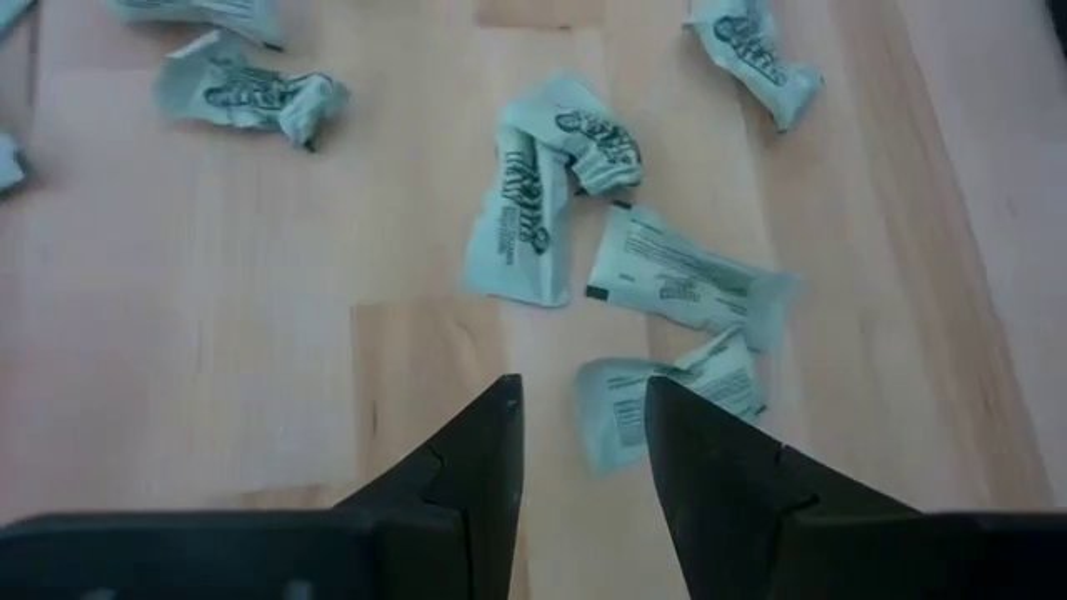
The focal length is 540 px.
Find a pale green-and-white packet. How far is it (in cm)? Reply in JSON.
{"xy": [224, 92], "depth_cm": 15.7}
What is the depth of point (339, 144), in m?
0.165
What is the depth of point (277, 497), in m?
0.142
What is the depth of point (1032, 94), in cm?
20.4
